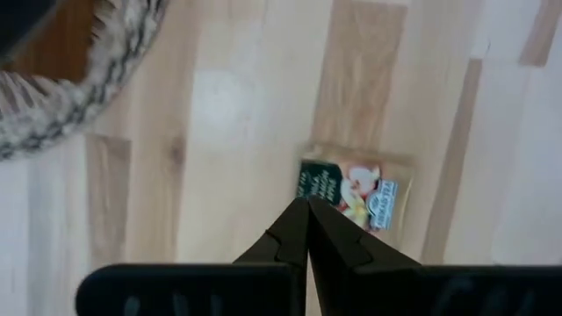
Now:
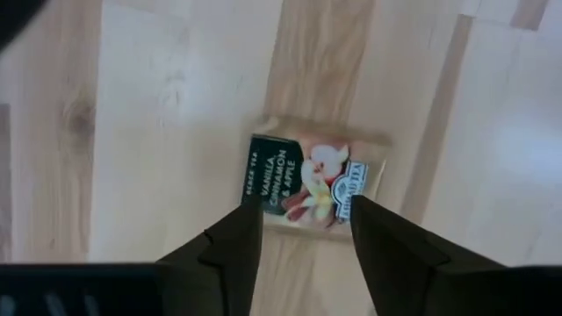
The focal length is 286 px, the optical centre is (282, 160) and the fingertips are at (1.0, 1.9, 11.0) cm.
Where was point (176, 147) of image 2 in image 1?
[245, 168]
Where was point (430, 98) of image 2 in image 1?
[449, 127]
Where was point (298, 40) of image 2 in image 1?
[336, 87]
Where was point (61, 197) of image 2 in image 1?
[160, 207]
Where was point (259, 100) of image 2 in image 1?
[307, 132]
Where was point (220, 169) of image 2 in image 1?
[277, 186]
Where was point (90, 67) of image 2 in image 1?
[185, 113]
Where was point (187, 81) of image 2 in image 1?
[252, 120]
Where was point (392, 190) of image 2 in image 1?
[419, 203]
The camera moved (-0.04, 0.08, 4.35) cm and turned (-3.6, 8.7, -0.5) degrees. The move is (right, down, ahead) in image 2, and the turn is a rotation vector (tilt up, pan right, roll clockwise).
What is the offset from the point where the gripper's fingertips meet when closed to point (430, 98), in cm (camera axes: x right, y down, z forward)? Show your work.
Same point in image 1: (449, 127)
Lens distortion: small
With the camera's turn undone = (449, 127) rotated by (3.6, -8.7, 0.5) degrees = (397, 113)
Disparity in x = 397 - 430 = -33 px
Pixels from centre = 397 - 282 = 115 px
Depth = (focal length * move right - pixels from centre * move ahead) / disparity = (286 * (-0.04) - 115 * 4.35) / (-33) = (-11.44 - 500.25) / (-33) = -511.69 / (-33) = 15.5 cm
Right of the camera = (x - centre x) * depth / focal length = (430 - 282) * 15.5 / 286 = 8.0 cm
Down from the camera = (y - centre y) * depth / focal length = (98 - 160) * 15.5 / 286 = -3.4 cm
From the fingertips = (right, down, depth) - fingertips = (8.0, -3.4, 15.5) - (1.0, 1.9, 11.0) = (7.0, -5.3, 4.5) cm
Between the fingers? no
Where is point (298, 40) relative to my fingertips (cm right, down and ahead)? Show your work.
Same point in image 1: (336, 87)
Lens distortion: small
With the camera's turn undone = (336, 87) rotated by (3.6, -8.7, 0.5) degrees = (293, 69)
Disparity in y = 69 - 40 = 29 px
Pixels from centre = 69 - 160 = -91 px
Depth = (focal length * move down - pixels from centre * move ahead) / disparity = (286 * 0.08 - (-91) * 4.35) / 29 = (22.88 - (-395.85)) / 29 = 418.73 / 29 = 14.4 cm
Right of the camera = (x - centre x) * depth / focal length = (298 - 282) * 14.4 / 286 = 0.8 cm
Down from the camera = (y - centre y) * depth / focal length = (40 - 160) * 14.4 / 286 = -6.0 cm
From the fingertips = (right, down, depth) - fingertips = (0.8, -6.0, 14.4) - (1.0, 1.9, 11.0) = (-0.2, -7.9, 3.4) cm
Between the fingers? no
